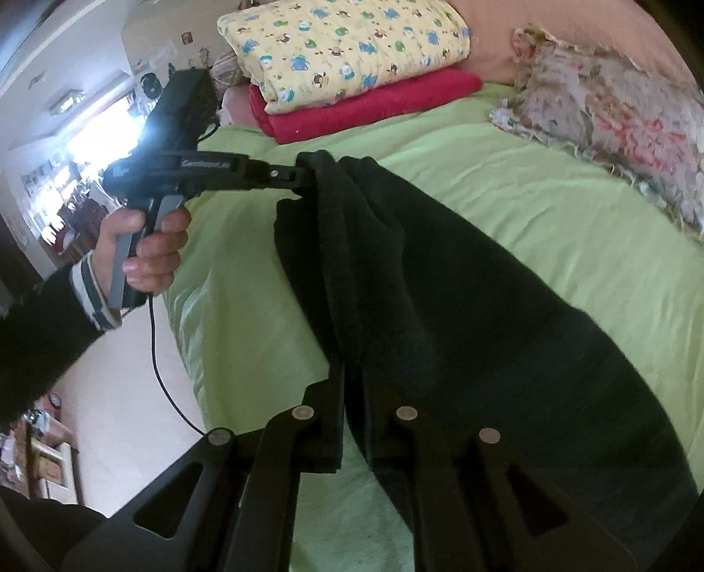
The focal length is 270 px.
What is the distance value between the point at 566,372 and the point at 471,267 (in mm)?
85

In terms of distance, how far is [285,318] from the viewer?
0.190 m

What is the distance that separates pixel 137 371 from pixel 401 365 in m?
1.485

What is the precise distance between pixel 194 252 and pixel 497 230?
322 millimetres

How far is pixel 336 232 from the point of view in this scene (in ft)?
0.547

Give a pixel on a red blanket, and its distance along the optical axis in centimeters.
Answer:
(365,110), 40.2 centimeters

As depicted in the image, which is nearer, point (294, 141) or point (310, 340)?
point (310, 340)

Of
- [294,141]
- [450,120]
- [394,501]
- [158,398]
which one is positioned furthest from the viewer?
[158,398]

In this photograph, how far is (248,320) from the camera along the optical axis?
0.199 m

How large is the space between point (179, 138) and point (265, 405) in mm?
207

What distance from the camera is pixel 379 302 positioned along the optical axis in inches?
6.07

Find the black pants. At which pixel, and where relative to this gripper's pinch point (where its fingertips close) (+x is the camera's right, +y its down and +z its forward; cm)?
[462,308], offset (6.2, -2.6, 1.3)

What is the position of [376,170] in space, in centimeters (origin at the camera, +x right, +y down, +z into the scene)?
(2.5, -11.2, 23.5)

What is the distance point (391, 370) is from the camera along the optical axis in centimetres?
13.6

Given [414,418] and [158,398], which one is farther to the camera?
[158,398]

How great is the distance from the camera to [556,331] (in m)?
0.112

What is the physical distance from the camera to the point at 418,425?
0.227 feet

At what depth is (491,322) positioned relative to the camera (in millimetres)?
131

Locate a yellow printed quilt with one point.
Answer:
(348,49)

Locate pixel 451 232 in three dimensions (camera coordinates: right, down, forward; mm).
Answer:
(71, -40, 176)
